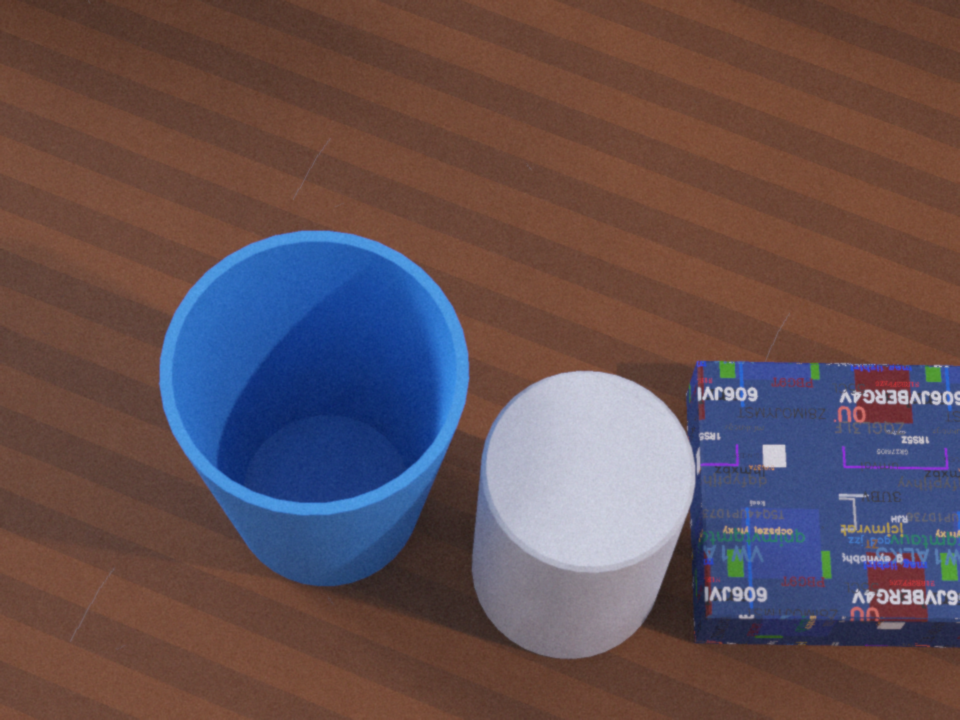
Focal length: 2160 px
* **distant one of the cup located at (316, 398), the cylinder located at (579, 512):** the cup
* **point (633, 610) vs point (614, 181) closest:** point (633, 610)
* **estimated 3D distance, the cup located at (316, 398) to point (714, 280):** 0.129 metres
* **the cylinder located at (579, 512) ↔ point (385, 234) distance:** 0.153 metres
